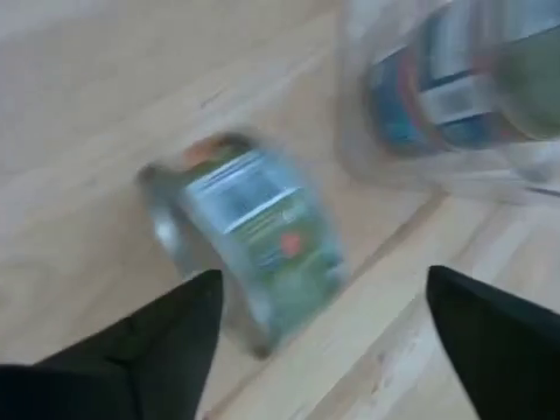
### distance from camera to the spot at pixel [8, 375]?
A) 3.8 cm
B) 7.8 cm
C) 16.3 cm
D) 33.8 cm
A) 3.8 cm

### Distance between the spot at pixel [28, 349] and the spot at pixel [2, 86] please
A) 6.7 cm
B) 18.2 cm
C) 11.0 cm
C) 11.0 cm

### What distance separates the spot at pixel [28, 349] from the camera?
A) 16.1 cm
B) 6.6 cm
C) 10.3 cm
A) 16.1 cm

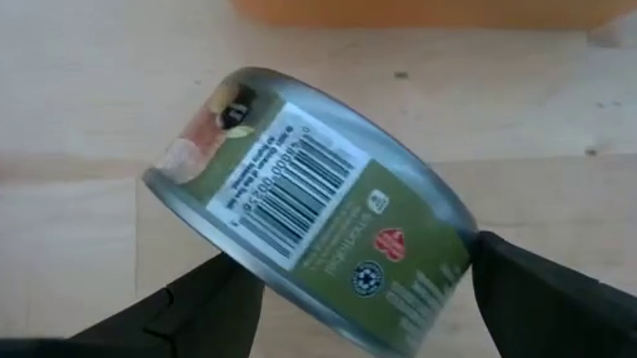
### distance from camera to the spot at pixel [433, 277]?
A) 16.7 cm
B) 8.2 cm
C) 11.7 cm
B) 8.2 cm

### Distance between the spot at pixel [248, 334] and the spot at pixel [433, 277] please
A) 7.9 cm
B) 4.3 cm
B) 4.3 cm

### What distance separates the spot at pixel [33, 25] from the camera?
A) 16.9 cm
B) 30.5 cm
A) 16.9 cm

